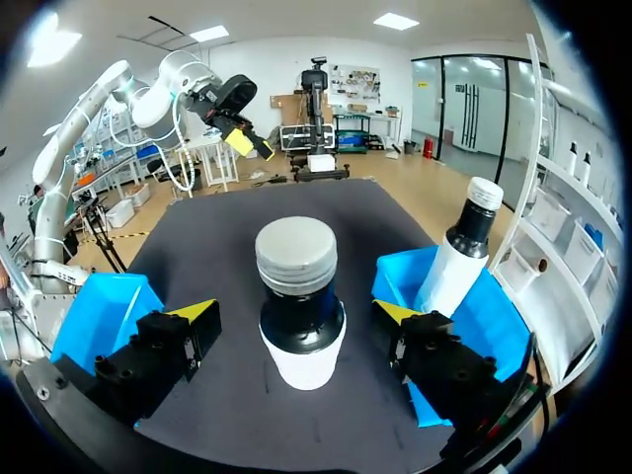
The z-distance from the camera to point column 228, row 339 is 24.2 cm.
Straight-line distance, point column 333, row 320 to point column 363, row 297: 19.1 cm.
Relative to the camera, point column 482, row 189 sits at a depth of 14.0 cm.
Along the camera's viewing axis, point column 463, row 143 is 265.2 cm out.
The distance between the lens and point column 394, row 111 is 365.5 cm.
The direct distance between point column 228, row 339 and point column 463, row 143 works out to 414.1 cm.
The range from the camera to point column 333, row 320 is 12.4 cm.
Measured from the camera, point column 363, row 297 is 29.6 cm away.
